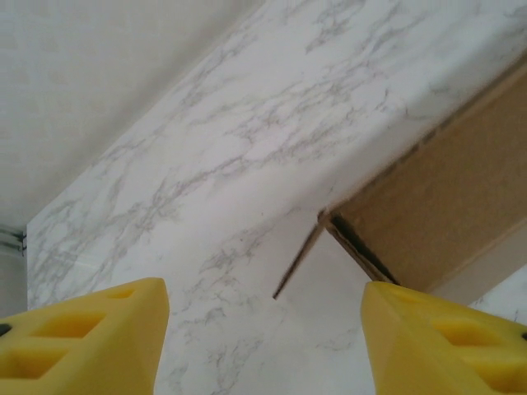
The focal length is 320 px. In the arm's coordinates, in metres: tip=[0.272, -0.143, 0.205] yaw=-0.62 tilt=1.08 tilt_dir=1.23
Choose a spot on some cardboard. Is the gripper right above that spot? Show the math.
Cardboard: at (449, 201)
Going straight down, the gripper lands at: (379, 343)
Offset right in the picture ≈ 0.057 m
Offset up in the picture ≈ 0.036 m
Picture right, in the arm's axes = (cos(yaw), sin(yaw)) = (cos(-0.62), sin(-0.62)) = (0.814, -0.581)
Picture up, in the arm's axes = (-sin(yaw), cos(yaw)) = (0.581, 0.814)
Move = offset right × picture right + offset up × picture up = 0.057 × (0.814, -0.581) + 0.036 × (0.581, 0.814) = (0.067, -0.004) m
Target = tip + move = (0.272, -0.143) + (0.067, -0.004) = (0.339, -0.147) m
Length of the move = √(0.067² + (-0.004)²) = 0.067 m
Lined up (within 0.02 m)? 0.067 ≥ 0.02, so no
